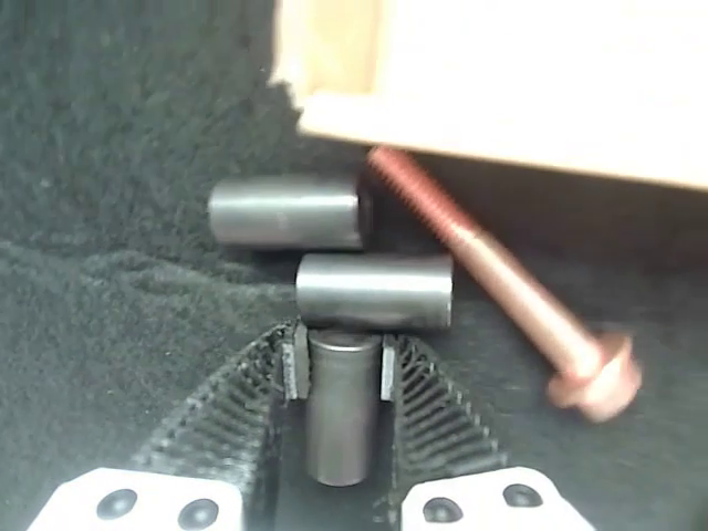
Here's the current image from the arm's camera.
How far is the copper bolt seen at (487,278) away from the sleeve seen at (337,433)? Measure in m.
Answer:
roughly 0.051 m
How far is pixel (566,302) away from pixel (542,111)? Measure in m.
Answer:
roughly 0.046 m
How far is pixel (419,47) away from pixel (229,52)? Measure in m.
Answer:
roughly 0.047 m
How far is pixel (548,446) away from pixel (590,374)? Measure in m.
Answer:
roughly 0.030 m
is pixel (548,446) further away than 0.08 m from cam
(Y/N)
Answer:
Y
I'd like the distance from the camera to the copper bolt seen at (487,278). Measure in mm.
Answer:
That's 120 mm.
